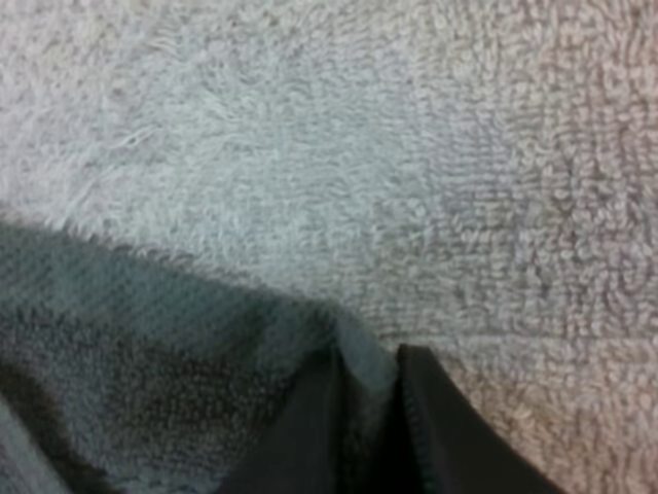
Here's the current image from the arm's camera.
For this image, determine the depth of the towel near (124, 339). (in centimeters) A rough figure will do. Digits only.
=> 14
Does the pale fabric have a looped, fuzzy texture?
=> Yes, its surface is covered in small fuzzy loops.
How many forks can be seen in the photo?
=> There are no forks in view.
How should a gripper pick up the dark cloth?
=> Pinch a raised fold and lift gently.
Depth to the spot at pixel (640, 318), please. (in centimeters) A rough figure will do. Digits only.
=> 11
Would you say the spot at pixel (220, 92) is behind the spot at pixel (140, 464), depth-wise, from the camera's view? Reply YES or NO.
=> NO
